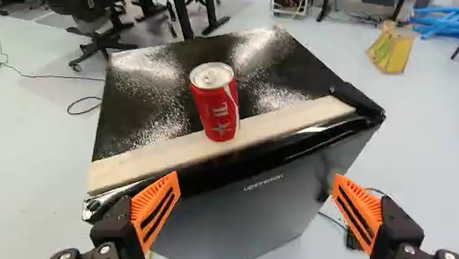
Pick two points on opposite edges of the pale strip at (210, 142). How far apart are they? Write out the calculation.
Real span ≈ 42.3 cm
Opposite edges: (87, 179), (344, 103)
Span in the image = √((344 - 87)² + (179 - 103)²) = 268 px
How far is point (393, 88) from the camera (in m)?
1.71
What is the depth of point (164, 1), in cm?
312.5
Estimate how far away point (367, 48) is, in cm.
219.3
